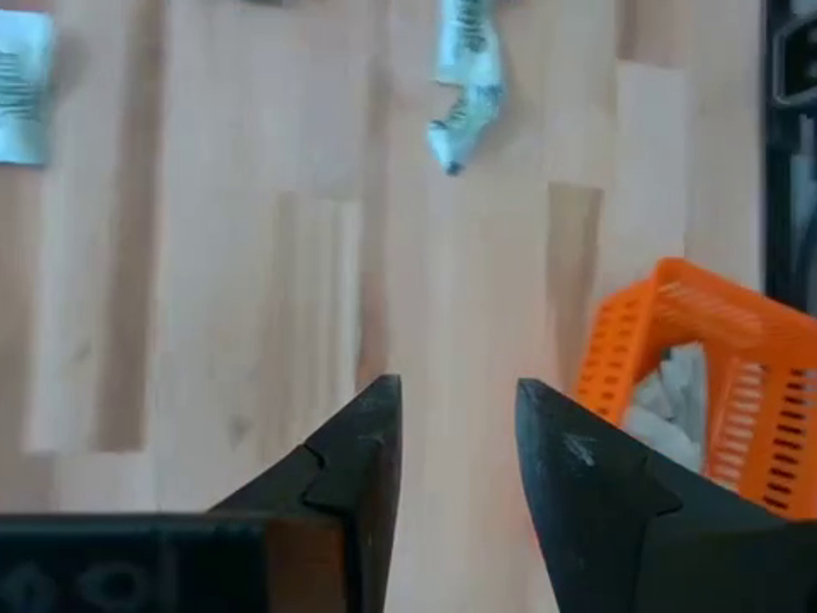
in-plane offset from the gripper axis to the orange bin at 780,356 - right 169 millimetres / down 57 millimetres
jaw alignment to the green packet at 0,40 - left 177 millimetres / up 83 millimetres
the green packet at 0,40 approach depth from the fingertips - 146 millimetres
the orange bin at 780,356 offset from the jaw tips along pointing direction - 149 millimetres
